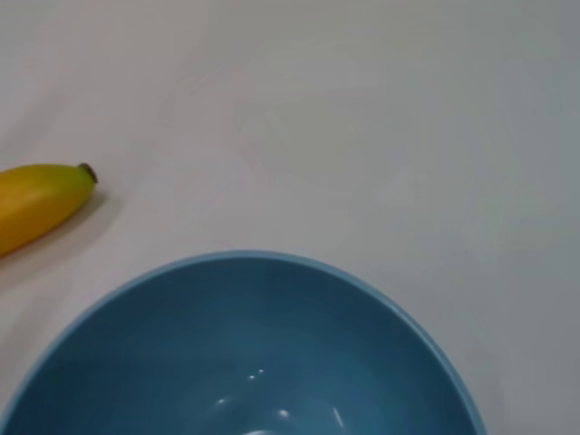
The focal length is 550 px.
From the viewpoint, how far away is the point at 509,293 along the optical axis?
0.823 ft

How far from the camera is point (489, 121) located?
306mm

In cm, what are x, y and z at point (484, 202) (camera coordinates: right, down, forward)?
(9.5, -0.8, 27.8)

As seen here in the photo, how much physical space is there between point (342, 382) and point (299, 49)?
227 mm

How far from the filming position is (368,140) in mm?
310

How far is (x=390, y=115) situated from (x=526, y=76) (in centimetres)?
8.2

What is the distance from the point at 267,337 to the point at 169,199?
0.394ft

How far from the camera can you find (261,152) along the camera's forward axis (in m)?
0.316

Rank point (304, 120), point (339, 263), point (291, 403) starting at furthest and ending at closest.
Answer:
1. point (304, 120)
2. point (339, 263)
3. point (291, 403)

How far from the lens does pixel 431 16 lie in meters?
0.359

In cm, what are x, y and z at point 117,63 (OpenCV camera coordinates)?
(-12.2, -10.5, 37.6)

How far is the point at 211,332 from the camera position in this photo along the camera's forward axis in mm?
214

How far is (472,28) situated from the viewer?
13.70 inches

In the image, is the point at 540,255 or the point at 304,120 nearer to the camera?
the point at 540,255

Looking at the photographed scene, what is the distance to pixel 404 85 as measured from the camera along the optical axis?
1.080 feet

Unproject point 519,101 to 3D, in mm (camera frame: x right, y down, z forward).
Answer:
(125, -66, 311)

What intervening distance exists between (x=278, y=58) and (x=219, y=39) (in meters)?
0.048

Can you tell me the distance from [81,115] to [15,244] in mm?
103

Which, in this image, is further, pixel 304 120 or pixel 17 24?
pixel 17 24

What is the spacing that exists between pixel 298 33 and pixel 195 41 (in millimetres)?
71

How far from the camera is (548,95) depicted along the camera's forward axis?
0.310 meters

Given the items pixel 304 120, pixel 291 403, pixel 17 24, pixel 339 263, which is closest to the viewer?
pixel 291 403

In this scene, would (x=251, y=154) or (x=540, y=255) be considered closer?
(x=540, y=255)
